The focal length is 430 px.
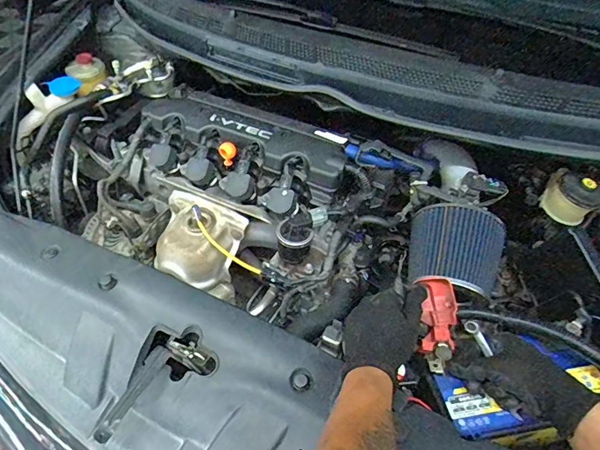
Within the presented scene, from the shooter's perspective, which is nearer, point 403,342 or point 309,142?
point 403,342

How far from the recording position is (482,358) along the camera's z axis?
54.9cm

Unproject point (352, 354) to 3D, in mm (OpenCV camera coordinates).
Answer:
(67, 168, 563)

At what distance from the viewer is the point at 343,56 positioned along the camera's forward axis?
0.765 m

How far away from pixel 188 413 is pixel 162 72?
0.811 meters

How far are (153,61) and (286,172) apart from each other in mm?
517

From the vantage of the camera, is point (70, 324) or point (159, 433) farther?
point (70, 324)

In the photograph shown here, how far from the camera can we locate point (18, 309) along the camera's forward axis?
65.9 cm

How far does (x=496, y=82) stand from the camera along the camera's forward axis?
0.674 m

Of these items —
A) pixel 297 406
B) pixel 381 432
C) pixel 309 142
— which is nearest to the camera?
pixel 381 432

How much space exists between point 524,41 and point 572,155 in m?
0.242

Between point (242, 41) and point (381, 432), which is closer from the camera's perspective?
point (381, 432)

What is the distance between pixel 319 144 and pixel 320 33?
22.6cm

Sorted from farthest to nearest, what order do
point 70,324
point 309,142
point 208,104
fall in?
point 208,104, point 309,142, point 70,324

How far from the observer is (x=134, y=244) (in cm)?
82.5

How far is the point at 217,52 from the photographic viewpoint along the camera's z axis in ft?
2.770

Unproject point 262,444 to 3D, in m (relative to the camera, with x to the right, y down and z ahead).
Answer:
(-0.047, 0.270, 0.528)

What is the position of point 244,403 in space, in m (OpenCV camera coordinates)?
(-0.071, 0.226, 0.543)

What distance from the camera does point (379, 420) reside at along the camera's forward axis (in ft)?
1.364

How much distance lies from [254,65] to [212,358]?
1.763 feet

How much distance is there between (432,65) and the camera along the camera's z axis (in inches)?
28.02

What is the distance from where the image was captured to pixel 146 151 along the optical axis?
861 millimetres

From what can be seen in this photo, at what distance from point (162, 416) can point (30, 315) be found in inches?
10.82
